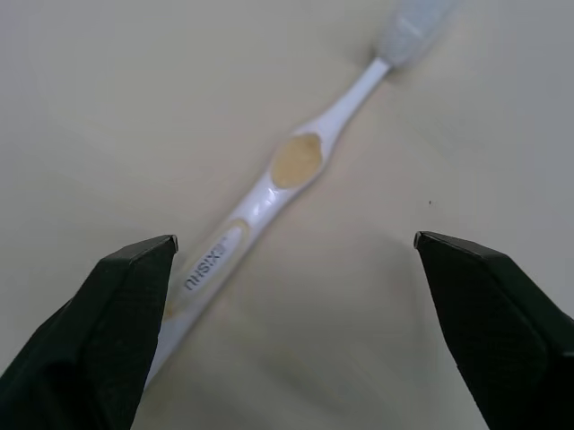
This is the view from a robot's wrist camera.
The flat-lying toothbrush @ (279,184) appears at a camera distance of 0.11 meters.
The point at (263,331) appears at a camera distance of 0.11 meters.
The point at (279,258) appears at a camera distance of 0.11 meters.
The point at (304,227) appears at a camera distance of 0.11 meters.
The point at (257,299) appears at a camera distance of 0.11 meters.
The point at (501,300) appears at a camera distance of 0.06 meters.
